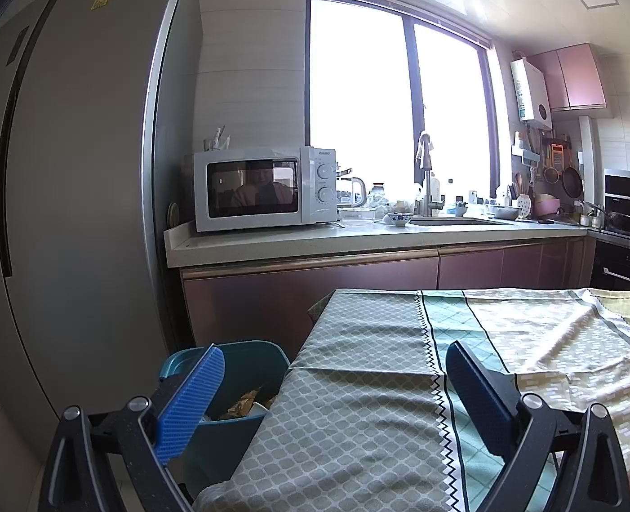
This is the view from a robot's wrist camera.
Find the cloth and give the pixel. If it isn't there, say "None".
(357, 407)
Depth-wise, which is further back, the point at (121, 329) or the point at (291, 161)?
point at (291, 161)
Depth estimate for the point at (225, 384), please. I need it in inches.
16.8
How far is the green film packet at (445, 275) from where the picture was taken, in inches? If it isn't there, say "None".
None
